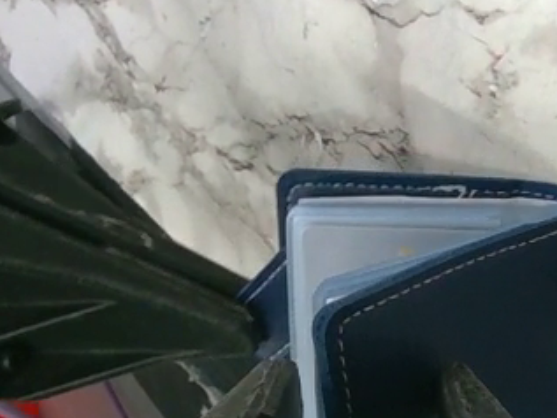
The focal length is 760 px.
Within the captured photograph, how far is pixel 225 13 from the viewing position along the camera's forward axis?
0.298m

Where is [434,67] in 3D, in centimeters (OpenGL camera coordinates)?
(4.3, 3.8, -20.5)

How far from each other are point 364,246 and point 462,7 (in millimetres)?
71

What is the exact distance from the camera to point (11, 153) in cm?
19.9

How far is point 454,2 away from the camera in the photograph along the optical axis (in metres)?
0.194

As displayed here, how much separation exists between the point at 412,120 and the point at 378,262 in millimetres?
73

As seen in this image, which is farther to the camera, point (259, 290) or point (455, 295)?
point (259, 290)

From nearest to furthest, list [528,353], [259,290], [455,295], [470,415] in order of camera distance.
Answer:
[470,415], [455,295], [528,353], [259,290]

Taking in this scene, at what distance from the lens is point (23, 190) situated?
0.195m

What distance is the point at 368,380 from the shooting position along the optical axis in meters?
0.129

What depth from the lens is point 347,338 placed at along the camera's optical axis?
0.125 m

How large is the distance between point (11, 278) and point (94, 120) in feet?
0.881

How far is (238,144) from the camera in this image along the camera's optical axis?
1.020ft

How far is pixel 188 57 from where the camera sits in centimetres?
33.4

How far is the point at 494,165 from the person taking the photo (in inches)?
7.58

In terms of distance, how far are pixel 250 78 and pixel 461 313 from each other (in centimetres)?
17.1

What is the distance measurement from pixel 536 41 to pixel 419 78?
0.043m

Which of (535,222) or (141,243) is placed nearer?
(535,222)

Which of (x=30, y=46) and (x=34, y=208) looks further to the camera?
(x=30, y=46)

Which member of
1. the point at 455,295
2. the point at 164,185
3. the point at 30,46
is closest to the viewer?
the point at 455,295

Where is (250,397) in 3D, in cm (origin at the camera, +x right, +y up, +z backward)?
(-0.4, -3.0, -11.9)

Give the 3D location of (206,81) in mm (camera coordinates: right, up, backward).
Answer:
(-27, 51, -324)
